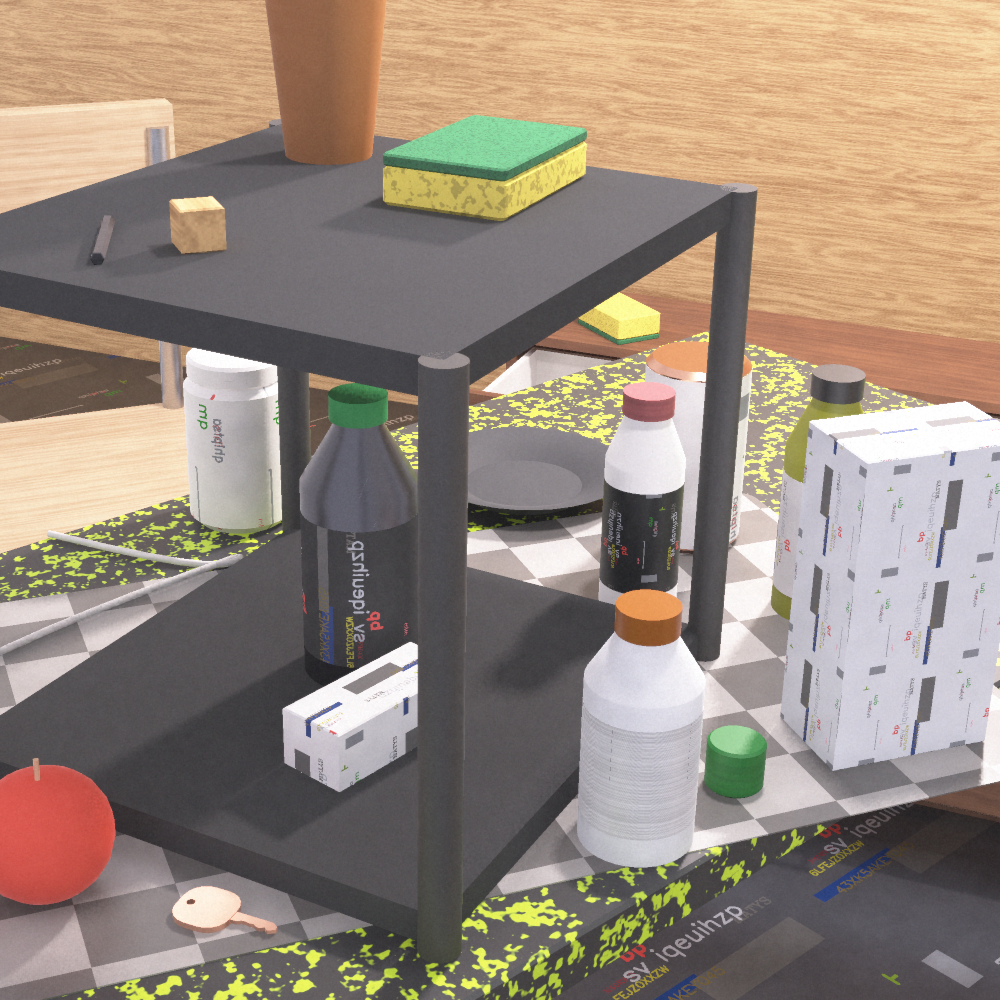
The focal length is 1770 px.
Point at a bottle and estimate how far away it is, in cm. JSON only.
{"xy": [641, 737], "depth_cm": 79.0}
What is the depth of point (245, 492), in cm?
112.0
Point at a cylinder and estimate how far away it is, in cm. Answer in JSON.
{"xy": [735, 761], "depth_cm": 86.2}
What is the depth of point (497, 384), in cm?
217.7
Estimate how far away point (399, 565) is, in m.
0.91
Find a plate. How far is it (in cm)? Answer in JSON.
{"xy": [533, 470], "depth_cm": 122.9}
